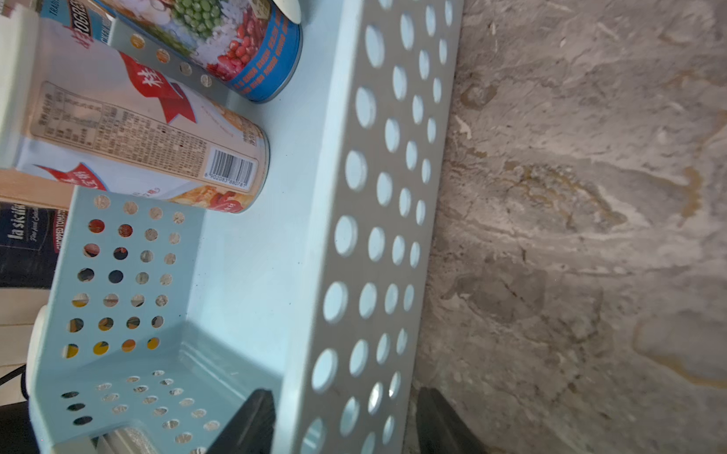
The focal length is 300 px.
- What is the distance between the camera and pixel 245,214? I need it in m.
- 0.207 metres
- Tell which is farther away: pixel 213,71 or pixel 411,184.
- pixel 213,71
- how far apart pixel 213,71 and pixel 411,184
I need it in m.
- 0.167 metres
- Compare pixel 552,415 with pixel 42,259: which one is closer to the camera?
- pixel 552,415
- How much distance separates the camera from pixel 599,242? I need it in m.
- 0.104 metres
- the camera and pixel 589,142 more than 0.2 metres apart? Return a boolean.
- false
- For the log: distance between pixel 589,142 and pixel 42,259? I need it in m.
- 0.395 metres
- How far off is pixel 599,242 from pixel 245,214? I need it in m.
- 0.194 metres
